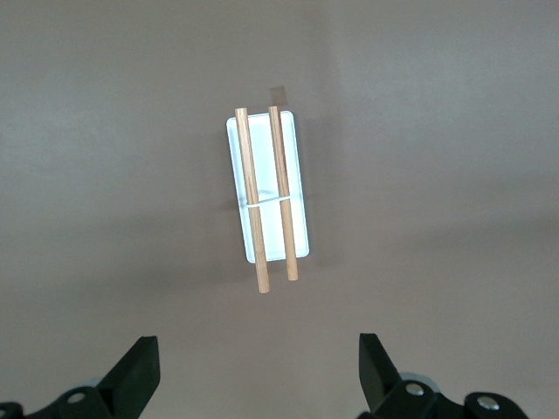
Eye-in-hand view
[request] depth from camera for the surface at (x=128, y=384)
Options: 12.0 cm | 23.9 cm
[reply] 12.0 cm
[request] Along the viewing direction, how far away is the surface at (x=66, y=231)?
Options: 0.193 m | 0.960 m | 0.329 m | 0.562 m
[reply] 0.562 m
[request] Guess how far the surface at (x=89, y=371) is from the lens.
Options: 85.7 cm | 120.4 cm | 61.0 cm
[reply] 61.0 cm
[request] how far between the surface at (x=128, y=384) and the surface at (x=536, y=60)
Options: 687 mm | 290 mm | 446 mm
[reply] 687 mm
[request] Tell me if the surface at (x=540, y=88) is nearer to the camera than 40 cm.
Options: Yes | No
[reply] No
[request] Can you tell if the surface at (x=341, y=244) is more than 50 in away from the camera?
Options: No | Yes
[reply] No
